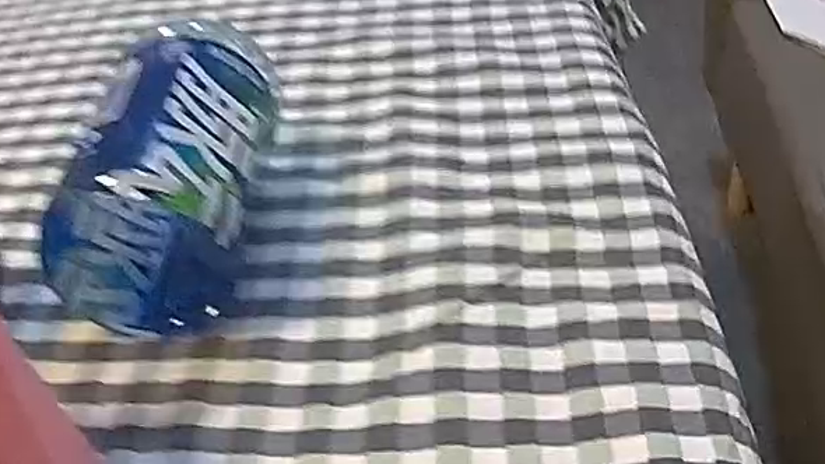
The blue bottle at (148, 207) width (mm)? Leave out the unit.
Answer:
55
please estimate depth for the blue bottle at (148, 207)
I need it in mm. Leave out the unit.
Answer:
245
